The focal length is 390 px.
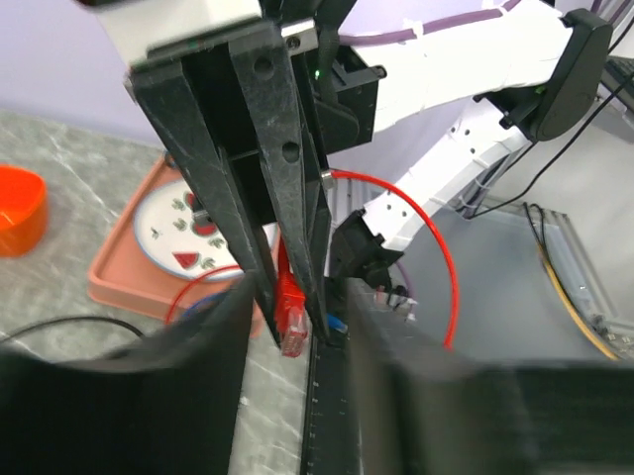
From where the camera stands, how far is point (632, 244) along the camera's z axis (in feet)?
3.19

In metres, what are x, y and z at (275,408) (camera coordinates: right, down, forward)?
(-0.048, 0.205, 0.470)

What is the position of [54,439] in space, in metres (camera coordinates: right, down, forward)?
(-0.027, 0.021, 0.040)

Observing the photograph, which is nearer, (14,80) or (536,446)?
(536,446)

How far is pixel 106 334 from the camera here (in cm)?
47.7

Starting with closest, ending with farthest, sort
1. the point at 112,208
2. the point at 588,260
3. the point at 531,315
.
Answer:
the point at 112,208 < the point at 531,315 < the point at 588,260

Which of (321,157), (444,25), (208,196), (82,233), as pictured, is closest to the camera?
(208,196)

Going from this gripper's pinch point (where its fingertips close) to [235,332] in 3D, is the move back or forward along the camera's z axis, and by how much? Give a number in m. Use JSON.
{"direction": "back", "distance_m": 0.042}

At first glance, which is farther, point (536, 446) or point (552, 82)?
point (552, 82)

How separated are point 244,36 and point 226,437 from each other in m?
0.13

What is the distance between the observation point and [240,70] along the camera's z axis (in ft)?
0.46

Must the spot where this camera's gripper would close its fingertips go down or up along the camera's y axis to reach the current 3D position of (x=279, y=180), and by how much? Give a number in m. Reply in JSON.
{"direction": "up", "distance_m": 0.041}

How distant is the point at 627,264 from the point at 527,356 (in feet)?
2.13

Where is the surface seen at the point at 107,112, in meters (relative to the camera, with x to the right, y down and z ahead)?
(-0.389, -0.239, 0.718)

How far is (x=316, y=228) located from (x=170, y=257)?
0.40m

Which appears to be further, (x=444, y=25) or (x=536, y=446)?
(x=444, y=25)

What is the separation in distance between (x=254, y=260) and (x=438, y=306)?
1.767ft

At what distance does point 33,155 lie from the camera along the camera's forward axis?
63.4 centimetres

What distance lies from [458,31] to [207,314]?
29.8 cm

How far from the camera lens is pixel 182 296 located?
51.0 centimetres

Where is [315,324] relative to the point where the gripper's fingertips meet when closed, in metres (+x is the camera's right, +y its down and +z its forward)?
(0.006, 0.017, 0.013)

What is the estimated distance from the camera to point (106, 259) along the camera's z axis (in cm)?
51.3

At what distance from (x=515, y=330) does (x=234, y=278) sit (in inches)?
18.47

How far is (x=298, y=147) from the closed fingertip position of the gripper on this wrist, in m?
0.06

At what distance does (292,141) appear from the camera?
0.15 metres

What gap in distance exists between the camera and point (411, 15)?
23.09 inches

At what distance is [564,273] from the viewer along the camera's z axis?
0.76 metres
